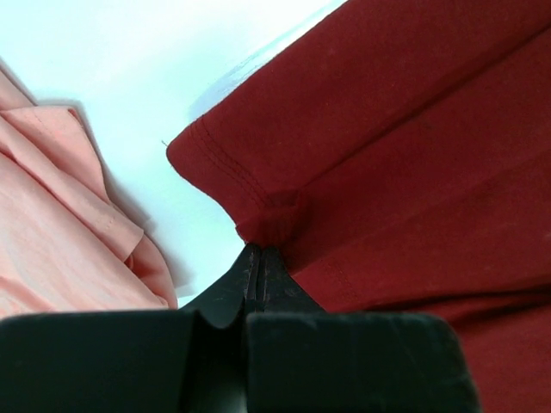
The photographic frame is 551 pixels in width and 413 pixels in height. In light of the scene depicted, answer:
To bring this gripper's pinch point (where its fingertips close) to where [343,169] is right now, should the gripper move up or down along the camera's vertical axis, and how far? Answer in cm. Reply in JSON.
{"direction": "up", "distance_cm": 3.6}

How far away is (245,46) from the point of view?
5.46 inches

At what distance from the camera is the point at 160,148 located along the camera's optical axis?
17.9cm

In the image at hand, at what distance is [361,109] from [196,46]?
76 mm

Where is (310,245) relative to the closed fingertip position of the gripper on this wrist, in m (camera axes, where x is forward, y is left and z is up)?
(0.018, -0.022, -0.001)

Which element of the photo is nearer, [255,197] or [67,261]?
[255,197]

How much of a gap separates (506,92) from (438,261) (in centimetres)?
8.1

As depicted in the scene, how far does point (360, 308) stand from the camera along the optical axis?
194 millimetres

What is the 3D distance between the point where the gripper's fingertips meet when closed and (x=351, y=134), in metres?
0.062

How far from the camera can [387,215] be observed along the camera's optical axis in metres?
0.157

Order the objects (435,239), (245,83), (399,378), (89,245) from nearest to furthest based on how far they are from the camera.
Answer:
(399,378) < (245,83) < (435,239) < (89,245)

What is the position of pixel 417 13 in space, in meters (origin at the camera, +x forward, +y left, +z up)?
(0.116, -0.049, 0.069)

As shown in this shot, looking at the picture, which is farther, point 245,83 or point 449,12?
point 245,83

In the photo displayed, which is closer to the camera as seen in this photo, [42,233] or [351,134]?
[351,134]

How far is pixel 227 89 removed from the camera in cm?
15.1

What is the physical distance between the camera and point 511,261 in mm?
155

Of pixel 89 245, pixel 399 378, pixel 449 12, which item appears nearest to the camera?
pixel 399 378

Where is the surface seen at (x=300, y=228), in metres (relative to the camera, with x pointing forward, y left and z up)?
(0.165, -0.011, -0.008)

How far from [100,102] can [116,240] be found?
0.078 m

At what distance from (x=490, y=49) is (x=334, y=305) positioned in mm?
145

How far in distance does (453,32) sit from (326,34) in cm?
4.4

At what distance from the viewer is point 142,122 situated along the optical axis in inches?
6.85

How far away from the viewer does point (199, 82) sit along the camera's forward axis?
0.153 metres

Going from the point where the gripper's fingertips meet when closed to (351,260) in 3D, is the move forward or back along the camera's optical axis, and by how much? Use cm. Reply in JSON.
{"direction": "forward", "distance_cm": 2.9}

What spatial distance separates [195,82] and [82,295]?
15.6cm

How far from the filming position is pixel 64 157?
19.0cm

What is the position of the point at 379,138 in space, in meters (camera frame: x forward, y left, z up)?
(0.144, -0.043, 0.031)
